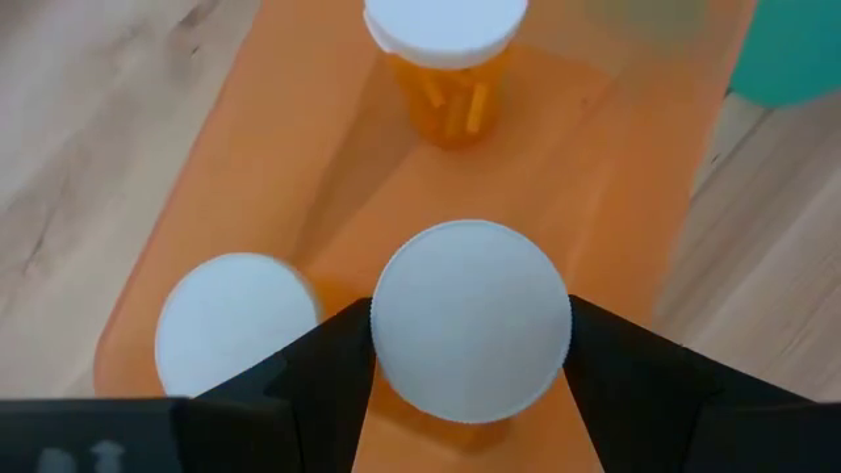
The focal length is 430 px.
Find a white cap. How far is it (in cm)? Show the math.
Position in the image: (471, 313)
Edge pixels: (471, 221), (471, 422)
Size in the image = 422 - 221 = 201 px
Actual size: about 4.4 cm
Distance = focal length * actual size / size in the image = 430 * 4.4 / 201 = 9.4 cm
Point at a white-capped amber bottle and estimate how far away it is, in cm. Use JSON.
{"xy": [442, 38], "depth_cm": 11.2}
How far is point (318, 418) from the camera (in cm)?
6.7
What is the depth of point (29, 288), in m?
0.197
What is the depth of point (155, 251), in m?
0.190
